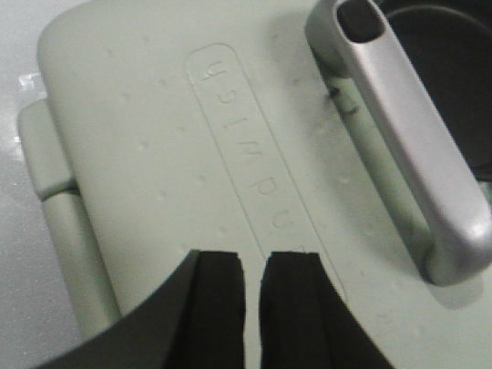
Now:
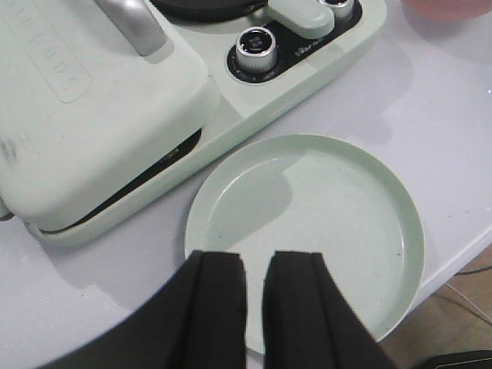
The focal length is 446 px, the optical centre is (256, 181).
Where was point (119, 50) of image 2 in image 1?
[396, 263]
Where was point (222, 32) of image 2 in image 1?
hidden
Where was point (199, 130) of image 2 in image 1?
hidden
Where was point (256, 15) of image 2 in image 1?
out of view
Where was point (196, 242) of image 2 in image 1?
out of view
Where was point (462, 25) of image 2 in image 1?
out of view
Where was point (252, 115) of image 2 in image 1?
hidden
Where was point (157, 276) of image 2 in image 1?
out of view
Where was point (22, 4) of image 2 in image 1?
[245, 115]
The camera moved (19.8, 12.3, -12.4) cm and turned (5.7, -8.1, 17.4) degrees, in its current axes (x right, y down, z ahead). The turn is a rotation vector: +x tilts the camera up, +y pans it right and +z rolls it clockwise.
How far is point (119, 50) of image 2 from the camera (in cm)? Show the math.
Same point in image 1: (396, 263)
Lens distortion: small
Corrected for the turn = (396, 263) rotated by (-5.7, 8.1, -17.4) degrees = (499, 256)
Shift in x = 499 - 119 = 380 px
Pixels from centre = 499 - 256 = 243 px
Depth = (focal length · move right - pixels from centre · move ahead) / shift = (446 · 19.8 - 243 · (-12.4)) / 380 = (8830.8 - (-3013.2)) / 380 = 11844 / 380 = 31.2 cm
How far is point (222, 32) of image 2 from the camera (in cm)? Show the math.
Same point in image 1: hidden, so can't triangulate
Estimated depth ≈ 39.3 cm
